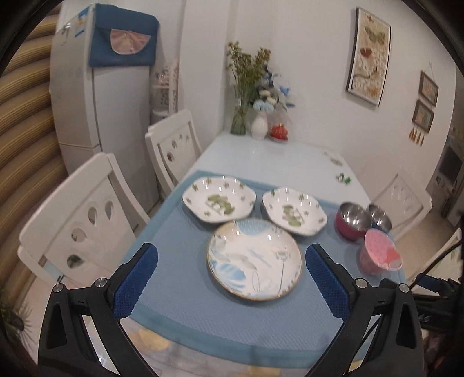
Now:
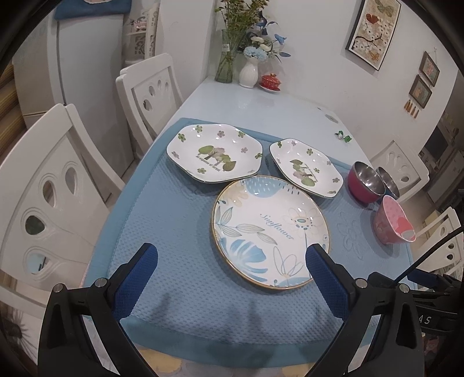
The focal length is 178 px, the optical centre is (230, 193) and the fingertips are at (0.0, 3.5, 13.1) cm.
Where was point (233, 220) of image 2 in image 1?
[225, 250]
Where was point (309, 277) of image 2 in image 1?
[278, 294]
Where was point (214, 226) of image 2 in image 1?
[209, 252]
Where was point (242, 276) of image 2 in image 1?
[225, 287]
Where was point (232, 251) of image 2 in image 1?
[219, 270]
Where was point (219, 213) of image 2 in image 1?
[214, 244]
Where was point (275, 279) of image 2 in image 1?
[250, 293]
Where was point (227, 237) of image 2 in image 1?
[218, 261]
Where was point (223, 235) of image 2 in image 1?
[215, 259]
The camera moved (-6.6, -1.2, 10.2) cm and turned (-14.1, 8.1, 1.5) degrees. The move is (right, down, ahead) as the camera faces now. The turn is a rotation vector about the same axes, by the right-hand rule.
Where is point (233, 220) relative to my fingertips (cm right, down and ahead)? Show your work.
In image 1: (225, 250)
Lens distortion: small
Corrected for the turn = (225, 250) rotated by (14.1, -8.1, -1.5) degrees = (201, 205)
Shift in x = 201 - 233 = -32 px
Pixels from centre = 201 - 230 = -29 px
Depth = (focal length × move right - pixels from centre × move ahead) / shift = (178 × (-6.6) - (-29) × 10.2) / (-32) = (-1174.8 - (-295.8)) / (-32) = -879 / (-32) = 27.5 cm
Right of the camera = (x - centre x) × depth / focal length = (233 - 230) × 27.5 / 178 = 0.5 cm
Down from the camera = (y - centre y) × depth / focal length = (220 - 193) × 27.5 / 178 = 4.2 cm
From the fingertips = (right, down, depth) - fingertips = (0.5, 4.2, 27.5) - (0.0, 3.5, 13.1) = (0.5, 0.7, 14.4) cm
Between the fingers? no
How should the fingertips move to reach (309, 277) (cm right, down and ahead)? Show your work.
In image 1: (278, 294)
Lens distortion: too large to triangulate
Depth by eye ≈ 21.0 cm
Right of the camera ≈ 11.1 cm
Down from the camera ≈ 11.8 cm
From the fingertips = (right, down, depth) - fingertips = (11.1, 11.8, 21.0) - (0.0, 3.5, 13.1) = (11.1, 8.3, 7.9) cm
Between the fingers? no
